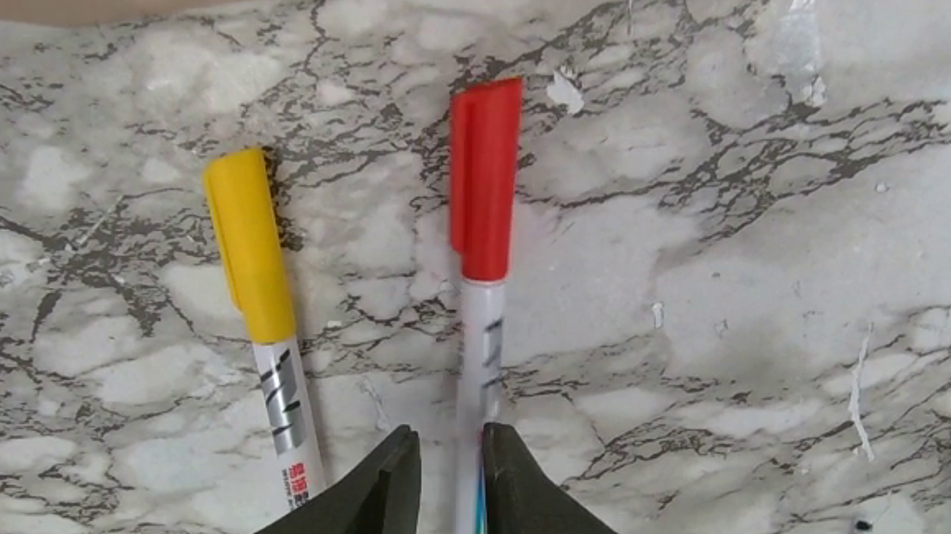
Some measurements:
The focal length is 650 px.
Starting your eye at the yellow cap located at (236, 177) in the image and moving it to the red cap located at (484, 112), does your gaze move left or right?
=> right
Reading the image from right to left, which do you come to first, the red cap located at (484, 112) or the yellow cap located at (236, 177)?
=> the red cap
